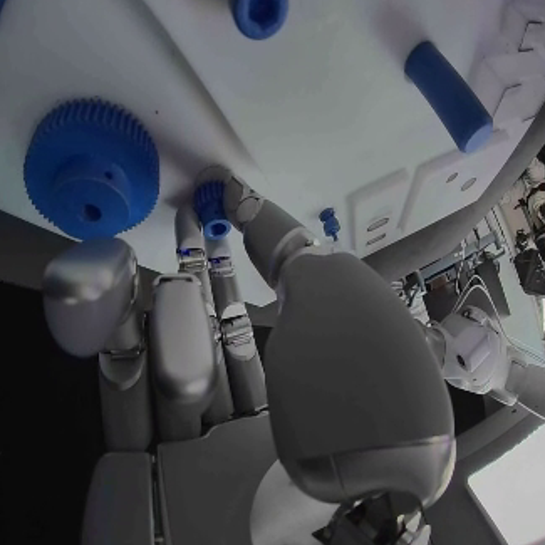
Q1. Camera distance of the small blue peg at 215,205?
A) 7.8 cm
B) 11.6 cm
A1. B

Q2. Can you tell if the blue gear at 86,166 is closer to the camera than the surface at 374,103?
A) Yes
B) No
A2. A

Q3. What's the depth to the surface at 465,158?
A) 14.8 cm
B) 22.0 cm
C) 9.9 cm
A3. A

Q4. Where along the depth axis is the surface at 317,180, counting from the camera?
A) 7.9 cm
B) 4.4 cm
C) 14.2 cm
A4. C

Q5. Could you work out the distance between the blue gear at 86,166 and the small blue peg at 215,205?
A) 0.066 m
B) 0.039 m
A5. A

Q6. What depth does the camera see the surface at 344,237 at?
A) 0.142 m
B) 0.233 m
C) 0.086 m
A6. B

